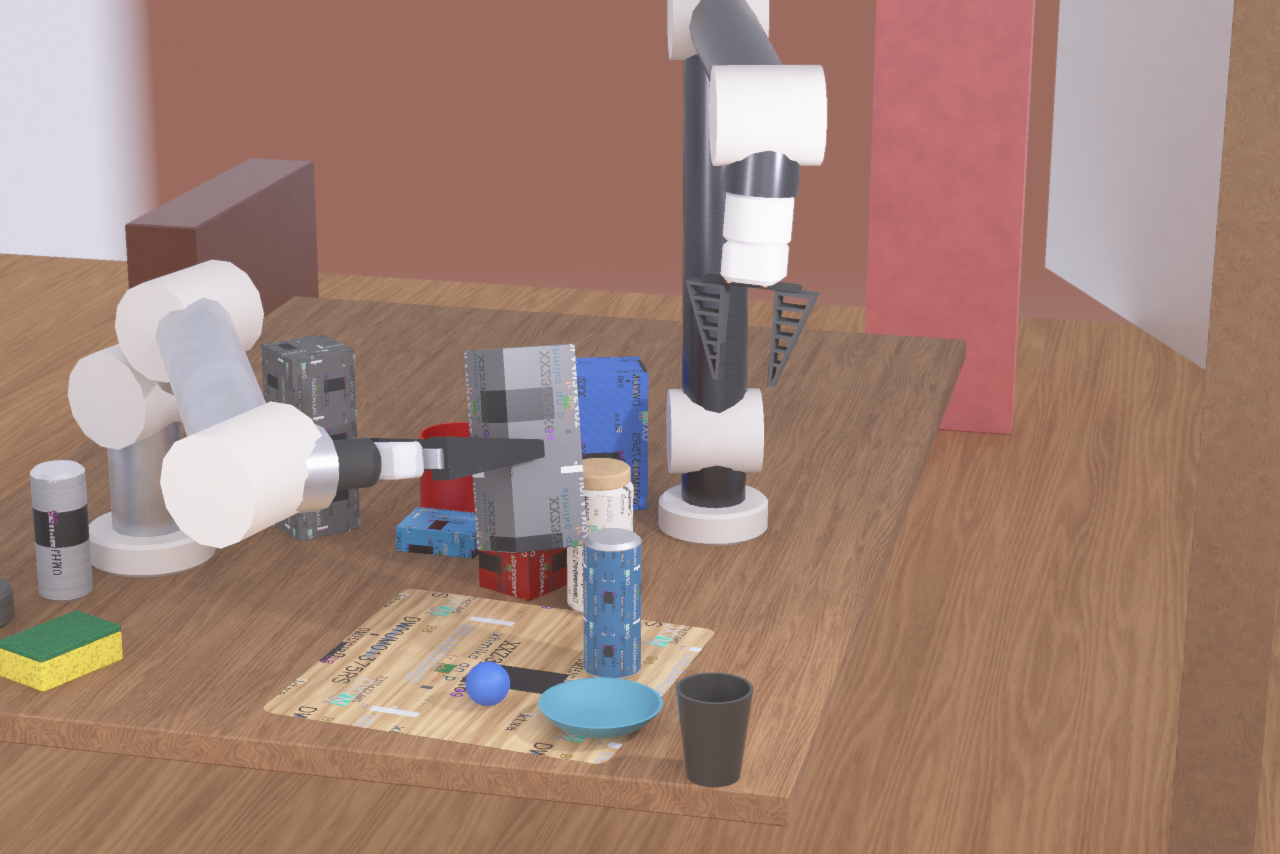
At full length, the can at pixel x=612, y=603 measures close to 14cm.
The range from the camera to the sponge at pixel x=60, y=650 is 225cm.
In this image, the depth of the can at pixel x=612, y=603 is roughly 224cm.
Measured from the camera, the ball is 220cm away.
